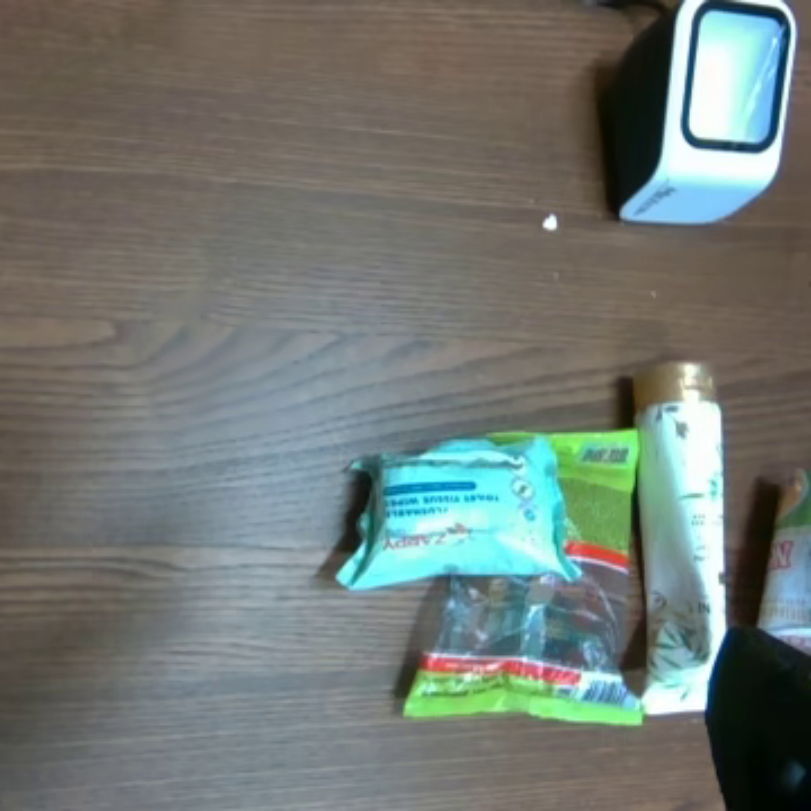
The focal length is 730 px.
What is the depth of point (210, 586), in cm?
40.0
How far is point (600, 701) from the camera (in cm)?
40.7
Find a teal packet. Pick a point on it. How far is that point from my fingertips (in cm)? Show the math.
Where the fingertips would meet: at (303, 666), depth ~ 9.5 cm
Teal packet: at (460, 517), depth ~ 38.1 cm
Ahead = object depth - fingertip depth = 38.1 - 9.5 = 28.6 cm
Right of the fingertips ~ 7.9 cm
Down from the fingertips ~ 2.3 cm
Straight-line distance = sqrt(ahead**2 + right**2 + down**2) = sqrt(28.6**2 + 7.9**2 + 2.3**2) = 29.8 cm
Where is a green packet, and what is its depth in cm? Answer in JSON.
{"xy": [530, 643], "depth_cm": 40.9}
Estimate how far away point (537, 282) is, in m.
0.477
